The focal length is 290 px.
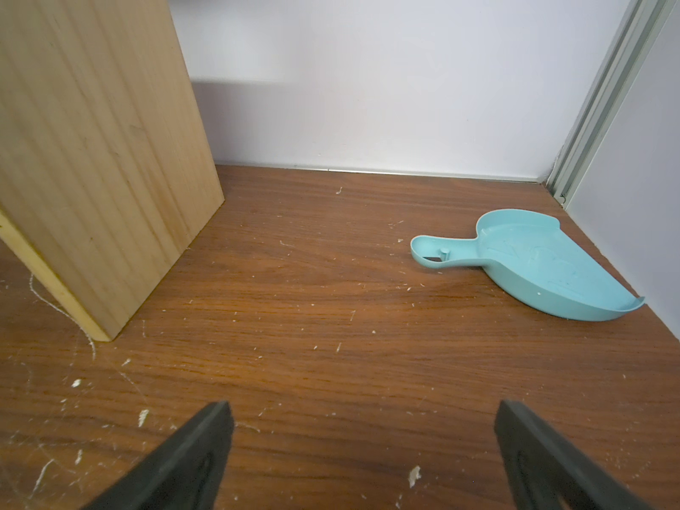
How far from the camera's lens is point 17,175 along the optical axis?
0.16 m

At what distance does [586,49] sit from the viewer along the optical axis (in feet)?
1.18

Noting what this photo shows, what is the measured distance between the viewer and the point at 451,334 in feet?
0.75

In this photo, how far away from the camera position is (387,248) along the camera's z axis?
0.32 m

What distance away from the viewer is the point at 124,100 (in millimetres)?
221

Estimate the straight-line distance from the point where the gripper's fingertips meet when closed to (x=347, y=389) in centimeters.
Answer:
10.9

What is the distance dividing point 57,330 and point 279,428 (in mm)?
204

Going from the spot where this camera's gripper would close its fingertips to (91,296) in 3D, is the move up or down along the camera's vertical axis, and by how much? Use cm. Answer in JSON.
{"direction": "up", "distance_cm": 2.5}

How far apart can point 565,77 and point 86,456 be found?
0.61m

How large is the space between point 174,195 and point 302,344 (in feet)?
0.60

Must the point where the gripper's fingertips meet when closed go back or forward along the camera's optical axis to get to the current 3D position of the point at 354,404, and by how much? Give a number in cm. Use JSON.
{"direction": "forward", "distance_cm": 9.5}

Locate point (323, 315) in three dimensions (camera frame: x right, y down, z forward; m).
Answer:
(-0.013, 0.049, 0.247)

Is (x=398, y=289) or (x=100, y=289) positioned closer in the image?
(x=100, y=289)

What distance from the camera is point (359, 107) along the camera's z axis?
43.1cm

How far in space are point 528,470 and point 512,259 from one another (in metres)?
0.23

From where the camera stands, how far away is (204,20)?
39.0 cm

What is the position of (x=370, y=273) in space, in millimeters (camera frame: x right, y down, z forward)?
(32, 18, 288)

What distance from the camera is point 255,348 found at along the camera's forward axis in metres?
0.22

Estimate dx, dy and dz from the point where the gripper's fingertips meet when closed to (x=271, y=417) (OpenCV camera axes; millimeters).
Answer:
(-53, 46, 90)

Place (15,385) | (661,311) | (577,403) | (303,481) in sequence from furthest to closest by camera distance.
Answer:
(661,311)
(15,385)
(577,403)
(303,481)

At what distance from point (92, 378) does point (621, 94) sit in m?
0.60

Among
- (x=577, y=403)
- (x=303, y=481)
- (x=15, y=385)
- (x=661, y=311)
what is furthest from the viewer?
(x=661, y=311)

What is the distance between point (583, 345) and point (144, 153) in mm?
385

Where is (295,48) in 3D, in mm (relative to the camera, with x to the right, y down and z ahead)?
(-60, -266, 398)

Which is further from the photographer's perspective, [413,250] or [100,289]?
[413,250]

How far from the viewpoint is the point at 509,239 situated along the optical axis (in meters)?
0.30
